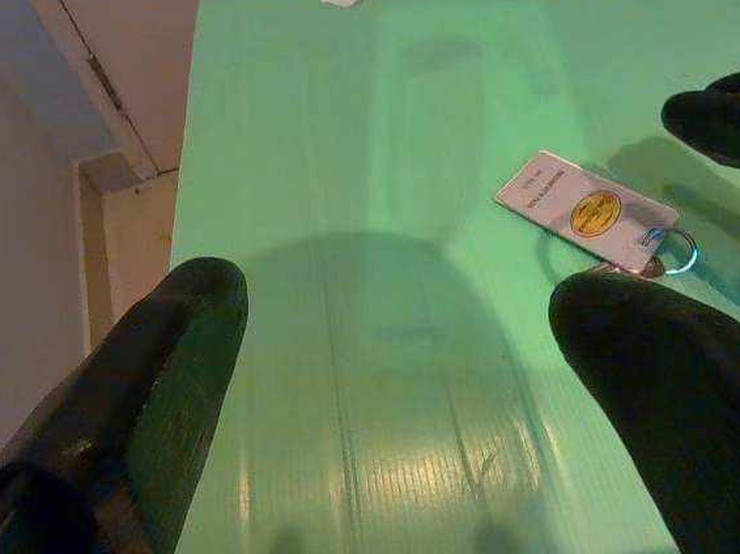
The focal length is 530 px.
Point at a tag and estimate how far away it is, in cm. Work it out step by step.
Position in the image: (586, 209)
Edge pixels: (515, 176), (658, 243)
Apparent size = sqrt((658 - 515)^2 + (243 - 176)^2) = 158 px
True size ≈ 8.0 cm
Distance from the camera = focal length * true size / apparent size = 530 * 8.0 / 158 = 26.8 cm
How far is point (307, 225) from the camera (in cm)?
28.5
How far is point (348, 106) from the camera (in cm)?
33.8
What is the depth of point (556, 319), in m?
0.101
